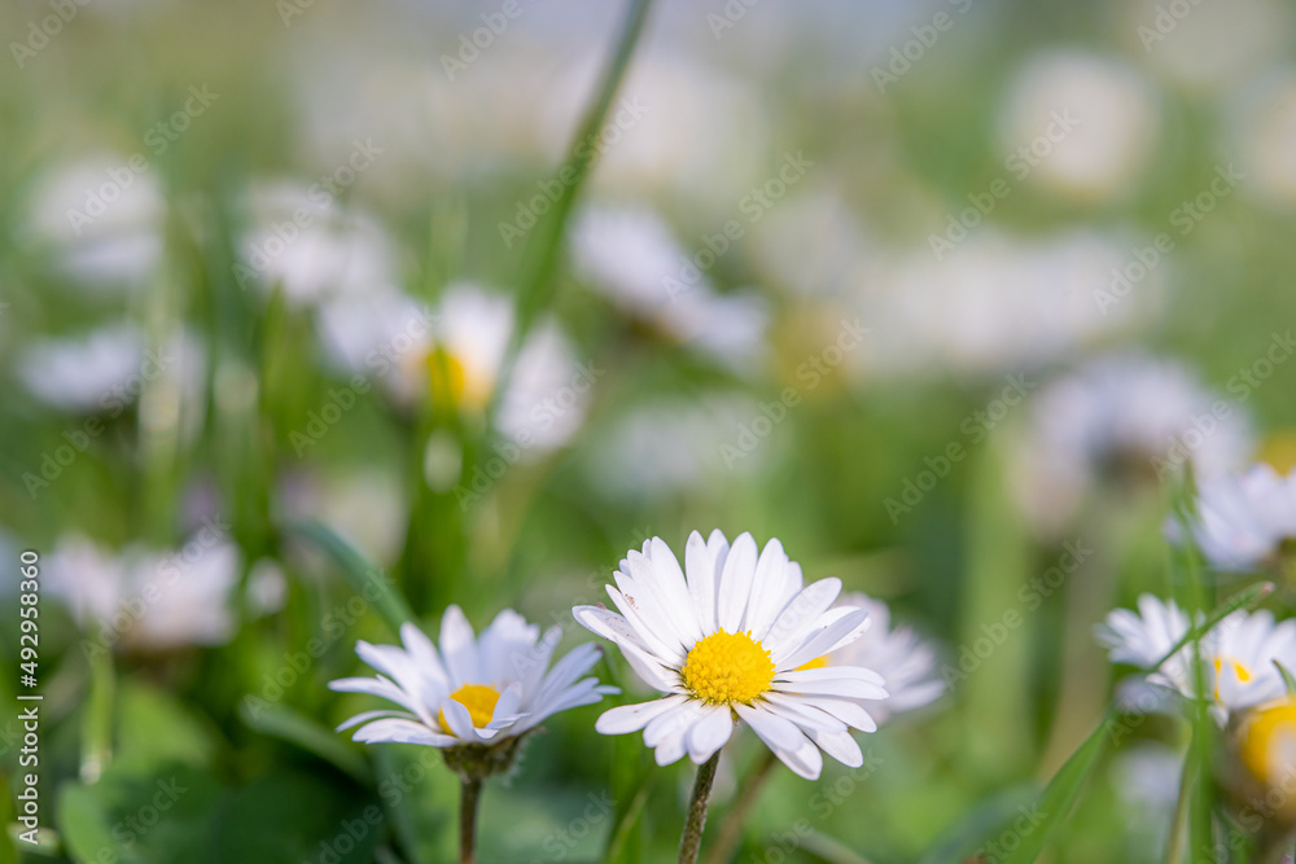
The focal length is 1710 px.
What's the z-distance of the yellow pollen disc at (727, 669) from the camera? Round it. roughly 13 centimeters
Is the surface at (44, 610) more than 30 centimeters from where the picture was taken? no
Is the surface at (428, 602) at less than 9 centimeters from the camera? no
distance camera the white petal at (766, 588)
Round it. roughly 14 centimeters
